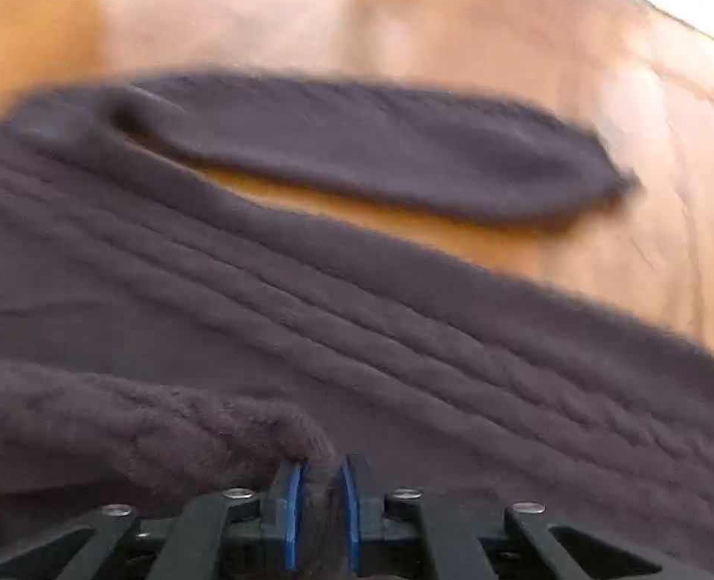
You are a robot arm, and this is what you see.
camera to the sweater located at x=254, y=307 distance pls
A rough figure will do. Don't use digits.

Two hundred eighty-nine millimetres.

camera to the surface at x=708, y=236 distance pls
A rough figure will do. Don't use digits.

Four hundred thirty-six millimetres.

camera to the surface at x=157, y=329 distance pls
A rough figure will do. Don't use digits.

Two hundred seventy-six millimetres.

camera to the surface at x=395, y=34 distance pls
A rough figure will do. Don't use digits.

Five hundred fifty-eight millimetres.

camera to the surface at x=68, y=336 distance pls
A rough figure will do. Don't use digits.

Two hundred sixty-six millimetres.

